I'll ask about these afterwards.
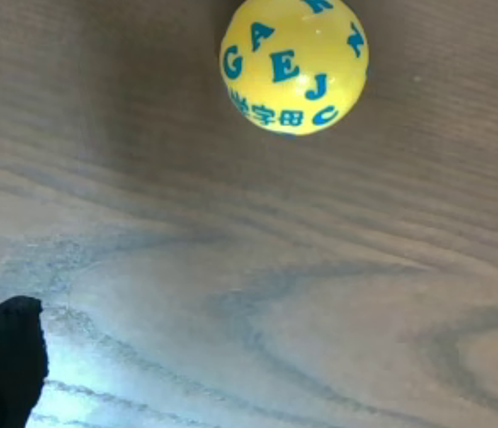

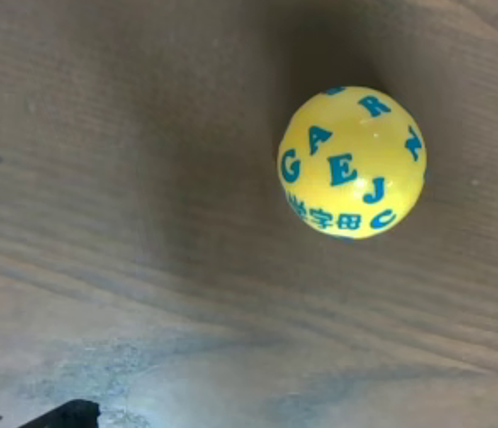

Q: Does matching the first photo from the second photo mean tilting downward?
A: Yes
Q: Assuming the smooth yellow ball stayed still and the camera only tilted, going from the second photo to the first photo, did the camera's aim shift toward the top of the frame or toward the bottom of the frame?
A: Toward the bottom of the frame
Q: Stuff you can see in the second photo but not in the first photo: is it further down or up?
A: Up
